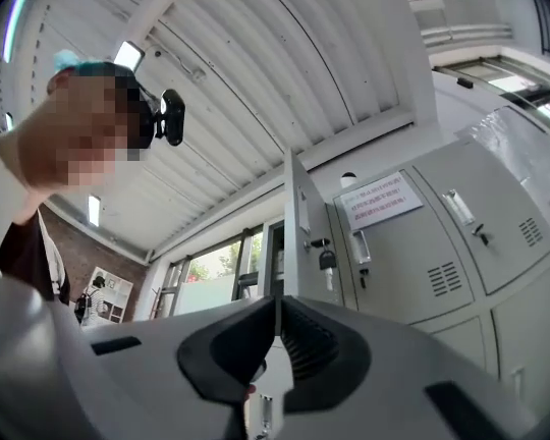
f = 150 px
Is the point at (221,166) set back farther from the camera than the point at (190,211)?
no

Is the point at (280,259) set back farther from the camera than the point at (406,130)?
no

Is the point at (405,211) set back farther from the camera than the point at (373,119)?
no

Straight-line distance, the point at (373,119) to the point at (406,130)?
about 316 millimetres

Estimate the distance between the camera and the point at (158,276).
about 3077 millimetres

